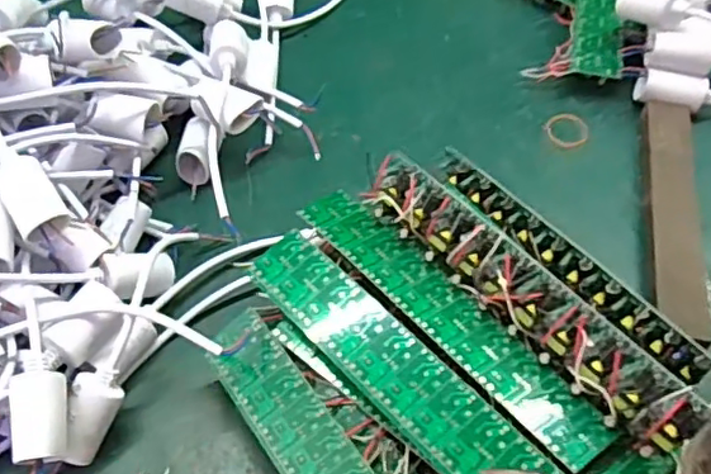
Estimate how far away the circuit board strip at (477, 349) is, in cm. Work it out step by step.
Edges: (324, 198), (600, 455)
Actual size ≈ 20.1 cm
Size in the image = √((600 − 324)² + (455 − 198)²) = 377 px
Focal length ≈ 710 px
Depth = focal length × actual size / size in the image = 710 × 20.1 / 377 = 37.9 cm
